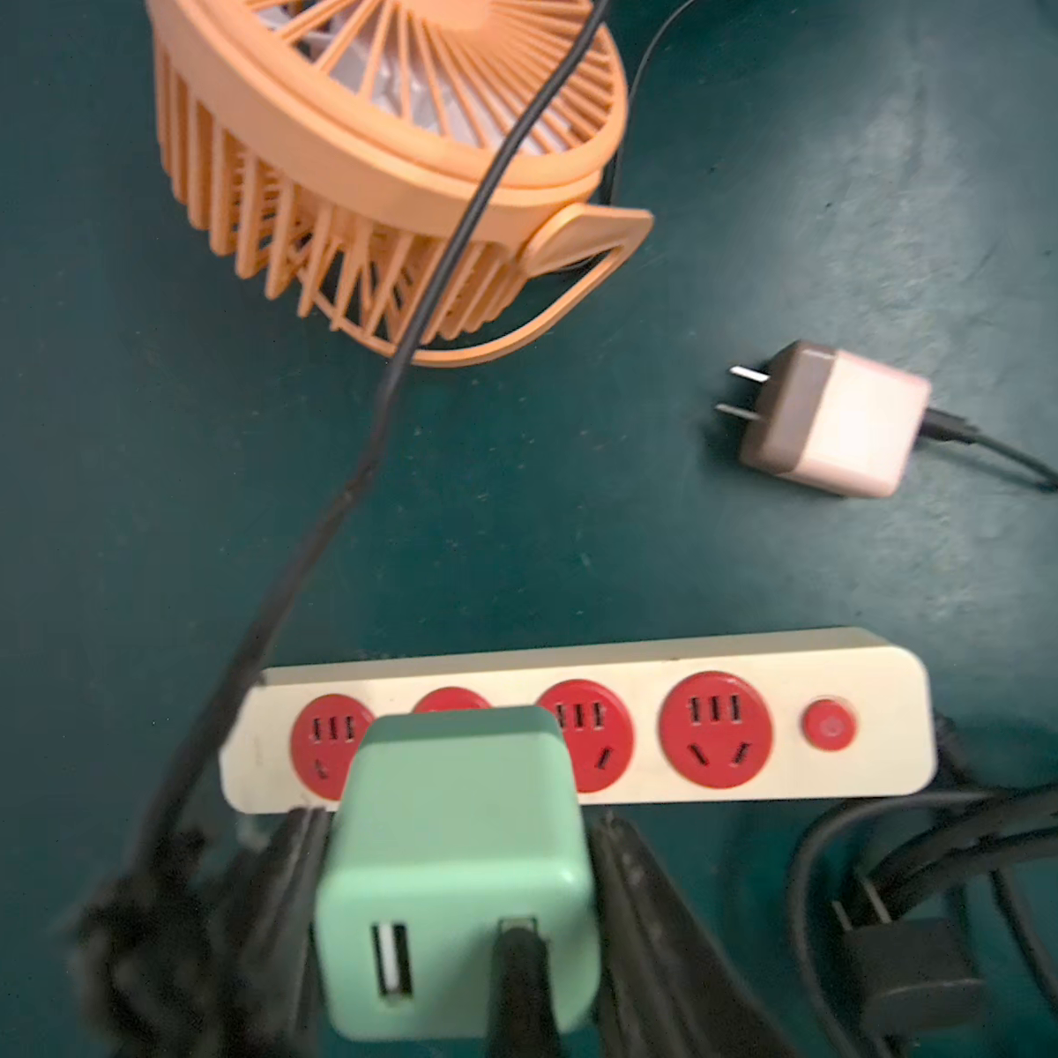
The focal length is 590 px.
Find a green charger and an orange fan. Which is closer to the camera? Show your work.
Green charger: pixel (456, 857), depth ≈ 7.9 cm
Orange fan: pixel (339, 112), depth ≈ 12.7 cm
Comparison: 7.9 < 12.7
Closer to the camera: green charger
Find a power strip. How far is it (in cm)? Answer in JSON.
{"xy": [785, 714], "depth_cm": 19.7}
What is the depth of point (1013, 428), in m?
0.21
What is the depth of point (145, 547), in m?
0.26
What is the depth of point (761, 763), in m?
0.20
